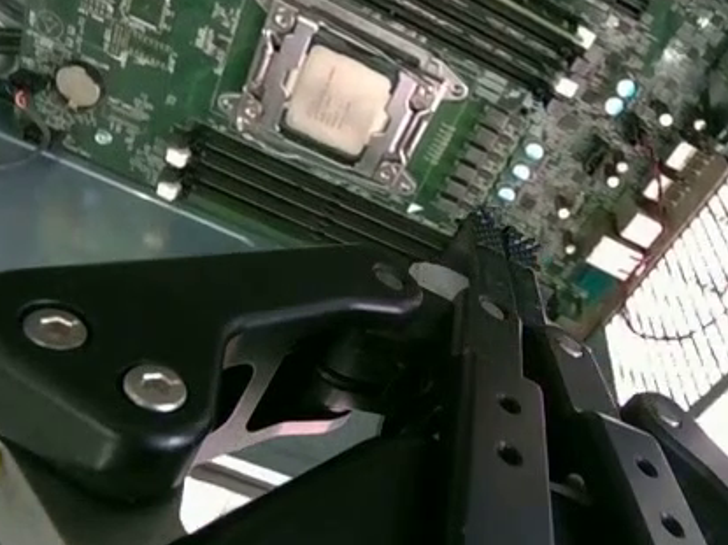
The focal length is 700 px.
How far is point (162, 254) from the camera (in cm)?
33.2
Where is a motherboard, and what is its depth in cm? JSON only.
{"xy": [439, 55], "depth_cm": 30.8}
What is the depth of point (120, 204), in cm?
34.3
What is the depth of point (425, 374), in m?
0.11
